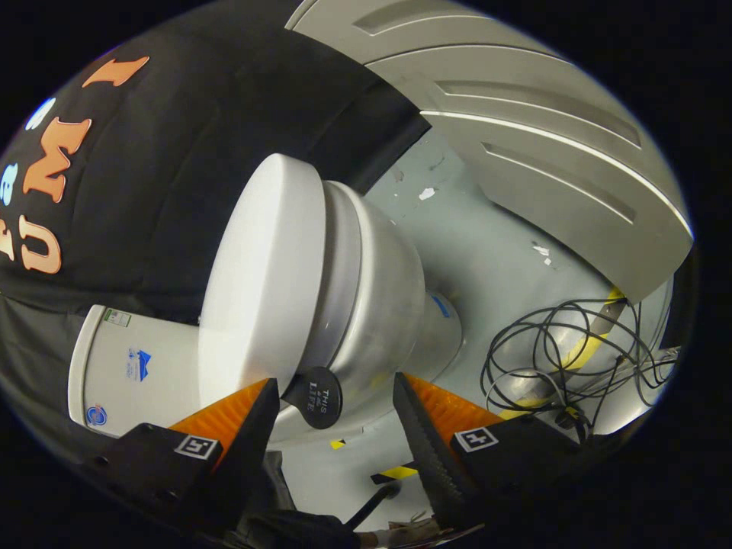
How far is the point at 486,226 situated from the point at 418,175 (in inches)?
12.94

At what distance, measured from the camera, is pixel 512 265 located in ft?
1.413

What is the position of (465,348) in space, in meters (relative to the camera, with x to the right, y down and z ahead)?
(0.195, 0.158, 0.436)

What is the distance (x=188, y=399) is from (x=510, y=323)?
2.030 ft

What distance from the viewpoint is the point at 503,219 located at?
1.533ft

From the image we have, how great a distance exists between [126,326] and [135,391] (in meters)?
0.186

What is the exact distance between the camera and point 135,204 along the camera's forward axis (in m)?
0.568

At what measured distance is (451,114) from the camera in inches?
9.92

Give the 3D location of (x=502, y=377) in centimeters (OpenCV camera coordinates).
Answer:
(22.4, 18.1, 32.5)

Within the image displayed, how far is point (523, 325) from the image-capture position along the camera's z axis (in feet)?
1.166

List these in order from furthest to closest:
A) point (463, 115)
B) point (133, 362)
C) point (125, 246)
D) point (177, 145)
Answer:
point (125, 246) → point (177, 145) → point (133, 362) → point (463, 115)

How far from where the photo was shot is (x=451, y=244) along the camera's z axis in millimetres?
555

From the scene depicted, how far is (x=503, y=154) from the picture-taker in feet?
0.853

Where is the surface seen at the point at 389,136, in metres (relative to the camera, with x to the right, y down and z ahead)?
(0.111, -0.624, 0.843)

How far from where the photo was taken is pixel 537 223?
362 millimetres

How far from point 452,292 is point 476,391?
0.783ft

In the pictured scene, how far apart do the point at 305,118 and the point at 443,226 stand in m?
0.619

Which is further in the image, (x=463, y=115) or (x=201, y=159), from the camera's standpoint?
(x=201, y=159)

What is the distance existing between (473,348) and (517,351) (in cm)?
10.0

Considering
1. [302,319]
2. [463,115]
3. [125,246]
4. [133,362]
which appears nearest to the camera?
[302,319]

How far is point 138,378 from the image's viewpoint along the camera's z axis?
0.900 feet

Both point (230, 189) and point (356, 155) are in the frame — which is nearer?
point (230, 189)

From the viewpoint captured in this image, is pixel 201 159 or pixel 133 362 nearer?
pixel 133 362
